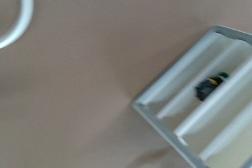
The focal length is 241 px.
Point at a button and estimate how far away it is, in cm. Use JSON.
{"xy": [209, 86], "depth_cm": 51.1}
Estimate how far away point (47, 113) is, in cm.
48.7
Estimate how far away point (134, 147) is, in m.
0.659
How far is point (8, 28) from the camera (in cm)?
38.3
